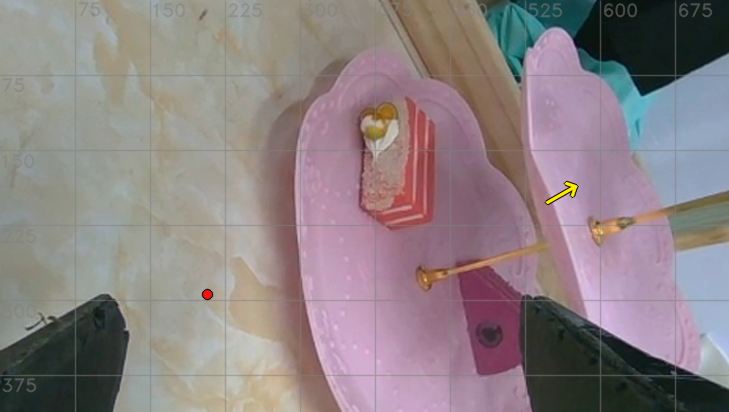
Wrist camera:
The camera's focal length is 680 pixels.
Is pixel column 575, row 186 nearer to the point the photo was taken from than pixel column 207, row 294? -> no
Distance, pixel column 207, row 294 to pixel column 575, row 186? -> I get 0.186 m.
